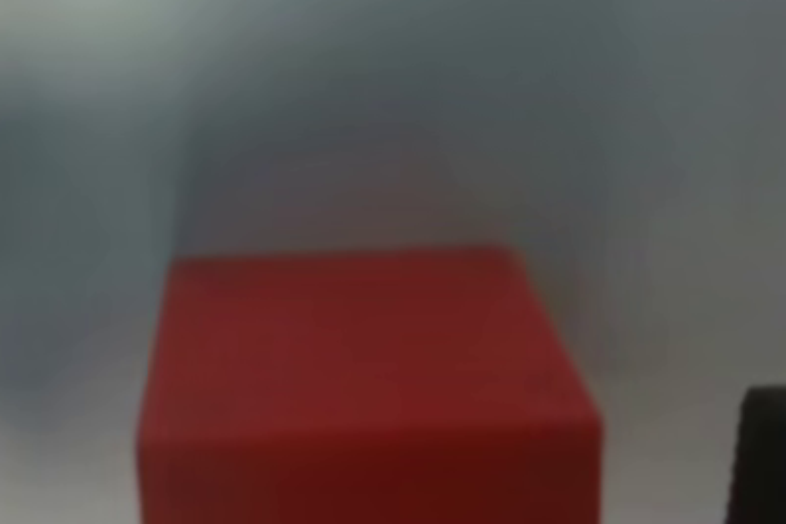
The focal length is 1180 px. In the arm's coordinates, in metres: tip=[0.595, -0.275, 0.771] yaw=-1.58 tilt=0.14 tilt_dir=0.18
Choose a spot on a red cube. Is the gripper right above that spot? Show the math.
Red cube: at (363, 440)
Going straight down, the gripper lands at: (315, 467)
Error right in the picture ≈ 0.004 m
Error up in the picture ≈ 0.011 m
Picture right, in the arm's axes = (cos(yaw), sin(yaw)) = (cos(-1.58), sin(-1.58)) = (-0.009, -1.000)
Picture up, in the arm's axes = (-sin(yaw), cos(yaw)) = (1.000, -0.009)
Move = error right * picture right + error up * picture up = 0.004 * (-0.009, -1.000) + 0.011 * (1.000, -0.009) = (0.011, -0.004) m
Goal = tip + move = (0.595, -0.275) + (0.011, -0.004) = (0.606, -0.279) m
Distance to move = sqrt(0.011^2 + (-0.004)^2) = 0.012 m
Lined up (within 0.02 m)? 0.012 < 0.02, so yes
